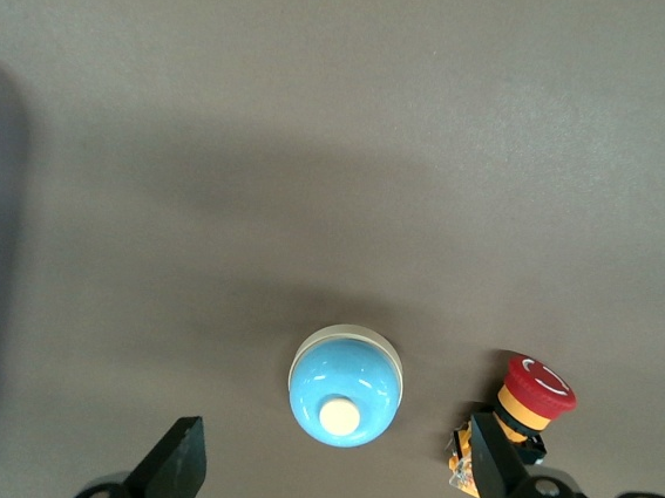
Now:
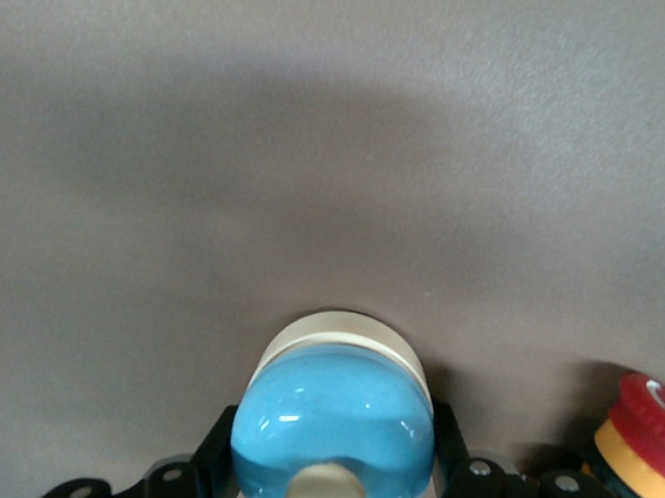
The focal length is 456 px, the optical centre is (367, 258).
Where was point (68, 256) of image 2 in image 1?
[193, 293]
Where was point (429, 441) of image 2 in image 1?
[400, 392]
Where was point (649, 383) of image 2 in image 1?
[525, 360]
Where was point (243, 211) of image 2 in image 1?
[295, 267]
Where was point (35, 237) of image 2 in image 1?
[175, 283]
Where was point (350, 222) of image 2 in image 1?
[355, 272]
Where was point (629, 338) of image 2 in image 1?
[517, 335]
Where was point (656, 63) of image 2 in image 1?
[515, 187]
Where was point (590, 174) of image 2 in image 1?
[486, 244]
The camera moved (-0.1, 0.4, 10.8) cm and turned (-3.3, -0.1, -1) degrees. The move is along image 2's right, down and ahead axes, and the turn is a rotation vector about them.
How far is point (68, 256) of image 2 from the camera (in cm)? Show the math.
Same point in image 1: (193, 293)
Lens distortion: small
Corrected for the turn = (193, 293) rotated by (3.3, 0.1, 1) degrees = (194, 264)
Shift in x = 194 − 68 = 126 px
Pixels from centre = 194 − 367 = -173 px
Depth = (focal length × move right − pixels from centre × move ahead) ÷ shift = (456 × (-0.1) − (-173) × 10.8) ÷ 126 = (-45.6 − (-1868.4)) ÷ 126 = 1822.8 ÷ 126 = 14.5 cm
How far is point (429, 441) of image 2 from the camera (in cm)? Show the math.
Same point in image 1: (400, 392)
Lens distortion: small
Corrected for the turn = (400, 392) rotated by (3.3, 0.1, 1) degrees = (398, 364)
Shift in y = 364 − 441 = -77 px
Pixels from centre = 364 − 258 = 106 px
Depth = (focal length × move down − pixels from centre × move ahead) ÷ shift = (456 × 0.4 − 106 × 10.8) ÷ (-77) = (182.4 − 1144.8) ÷ (-77) = -962.4 ÷ (-77) = 12.5 cm
